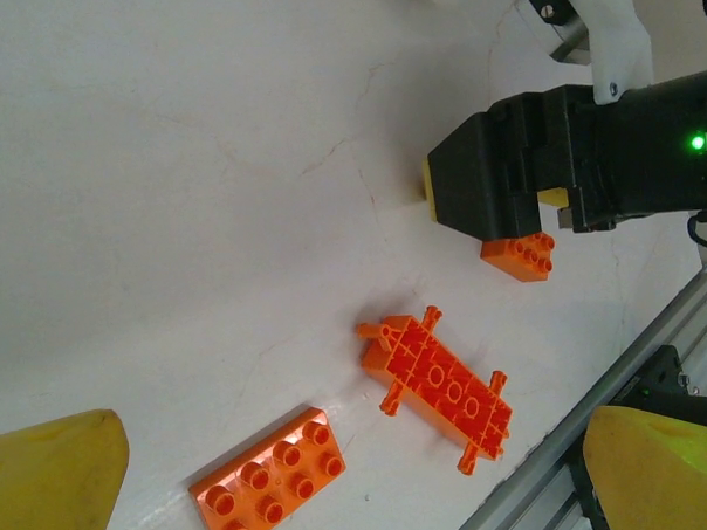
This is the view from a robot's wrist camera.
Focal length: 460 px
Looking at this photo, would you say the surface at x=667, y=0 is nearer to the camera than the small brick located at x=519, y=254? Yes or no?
No
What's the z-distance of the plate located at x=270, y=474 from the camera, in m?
About 0.188 metres
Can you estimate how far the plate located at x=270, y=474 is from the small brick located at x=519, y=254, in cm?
About 19.3 centimetres
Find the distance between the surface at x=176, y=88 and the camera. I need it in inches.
About 7.7 inches
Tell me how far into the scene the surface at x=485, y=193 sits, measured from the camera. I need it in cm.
About 21.1 centimetres
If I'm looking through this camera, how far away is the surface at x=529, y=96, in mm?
About 195 millimetres
